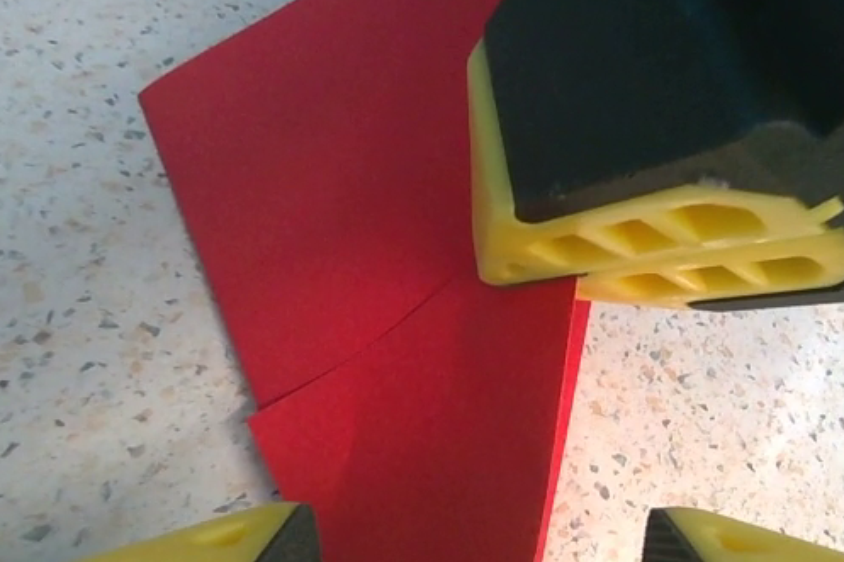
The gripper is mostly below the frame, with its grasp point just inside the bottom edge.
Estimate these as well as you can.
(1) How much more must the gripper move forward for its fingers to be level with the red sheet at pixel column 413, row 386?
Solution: 4.8 cm from the fingertips.
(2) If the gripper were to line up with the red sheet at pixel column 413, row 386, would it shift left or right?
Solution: I'd say left.
